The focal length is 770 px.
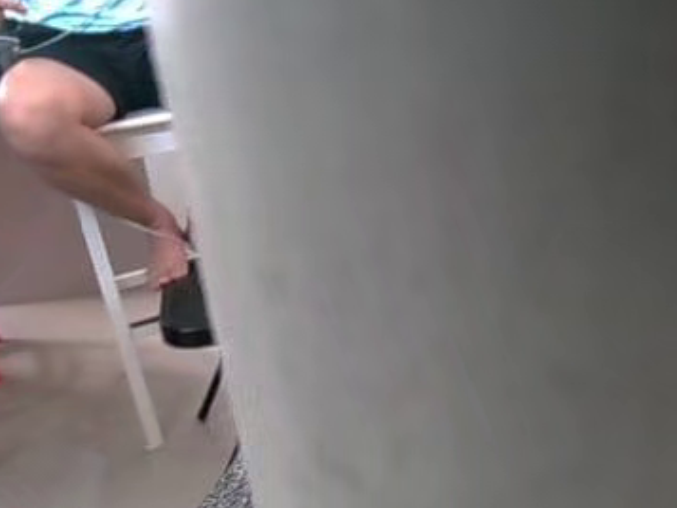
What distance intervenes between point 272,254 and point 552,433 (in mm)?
21

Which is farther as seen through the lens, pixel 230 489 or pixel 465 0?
pixel 230 489

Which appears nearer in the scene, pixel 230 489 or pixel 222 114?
pixel 222 114

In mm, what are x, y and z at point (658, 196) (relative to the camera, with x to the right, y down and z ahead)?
(17, -3, 40)

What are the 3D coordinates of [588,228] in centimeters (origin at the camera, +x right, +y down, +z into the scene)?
(1.4, -0.1, 4.1)

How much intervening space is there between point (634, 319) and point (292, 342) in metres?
0.022

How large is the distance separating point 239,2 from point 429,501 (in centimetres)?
3.3

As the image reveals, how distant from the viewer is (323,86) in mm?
44

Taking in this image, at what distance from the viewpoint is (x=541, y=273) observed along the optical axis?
0.043 meters

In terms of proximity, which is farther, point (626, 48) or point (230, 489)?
point (230, 489)

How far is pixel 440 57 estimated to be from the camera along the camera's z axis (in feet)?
0.134

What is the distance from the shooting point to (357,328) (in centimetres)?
4.8

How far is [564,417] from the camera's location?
0.150 ft

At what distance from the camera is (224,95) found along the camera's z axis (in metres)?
0.049

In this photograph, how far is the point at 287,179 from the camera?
48 mm

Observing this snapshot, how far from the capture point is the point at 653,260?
4.1 centimetres
